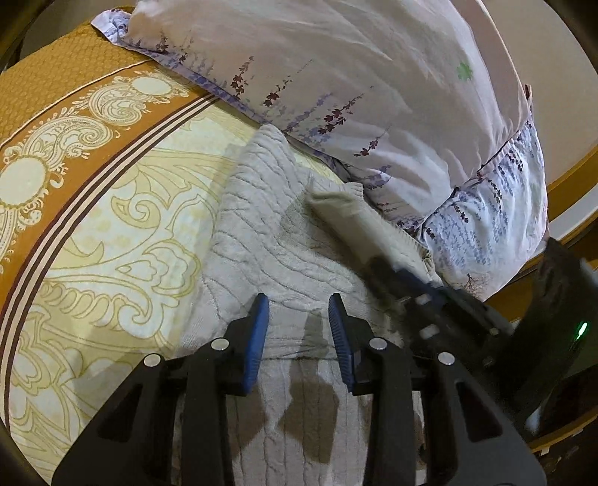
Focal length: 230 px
> The spot at pixel (x=384, y=203) is how far from the spot at pixel (x=132, y=277)?
Options: 0.444 m | 0.118 m | 0.285 m | 0.183 m
0.285 m
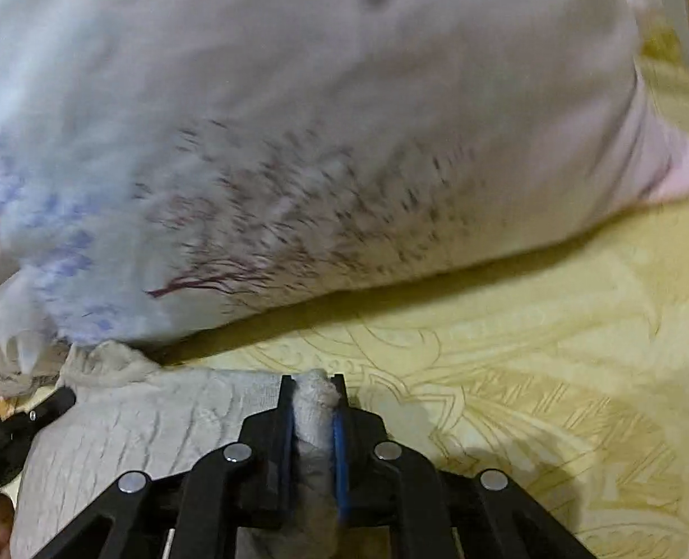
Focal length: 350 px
> The spot at pixel (x=324, y=262) is how far from the spot at pixel (x=69, y=163)?
Options: 0.194 m | 0.353 m | 0.058 m | 0.106 m
0.106 m
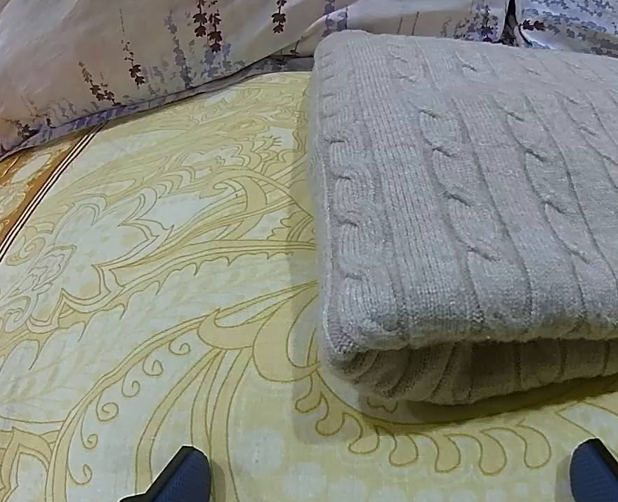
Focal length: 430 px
> The spot at pixel (x=190, y=17) is how far from the spot at pixel (x=215, y=404)?
Options: 0.271 m | 0.078 m | 0.145 m | 0.041 m
0.271 m
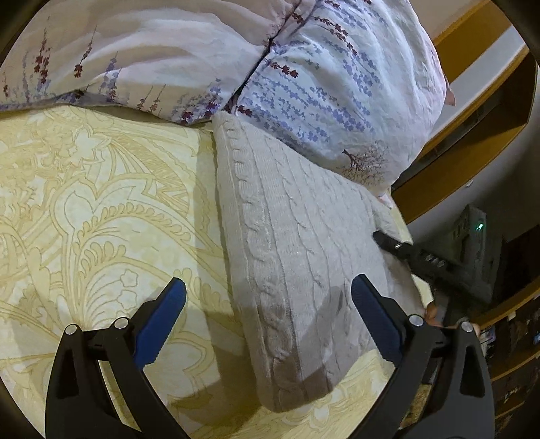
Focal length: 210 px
> The spot at pixel (x=245, y=202) is how far from the spot at pixel (x=159, y=334)?
Options: 0.054 m | 0.031 m | 0.096 m
0.096 m
